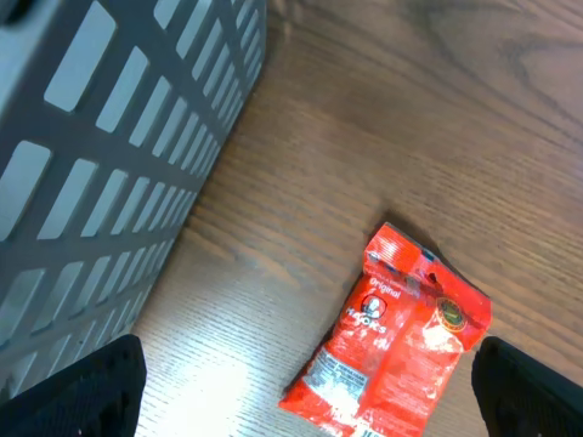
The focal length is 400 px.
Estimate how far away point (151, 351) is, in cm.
32.3
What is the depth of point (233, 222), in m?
0.33
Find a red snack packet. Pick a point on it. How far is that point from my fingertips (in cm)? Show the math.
Where the fingertips would meet: at (302, 358), depth: about 9.5 cm
Red snack packet: at (413, 321), depth: about 28.9 cm
Ahead = object depth - fingertip depth = 28.9 - 9.5 = 19.4 cm
Right of the fingertips: about 7.9 cm
Down from the fingertips: about 4.1 cm
Straight-line distance = sqrt(ahead^2 + right^2 + down^2) = sqrt(19.4^2 + 7.9^2 + 4.1^2) = 21.3 cm
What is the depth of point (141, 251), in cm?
21.0
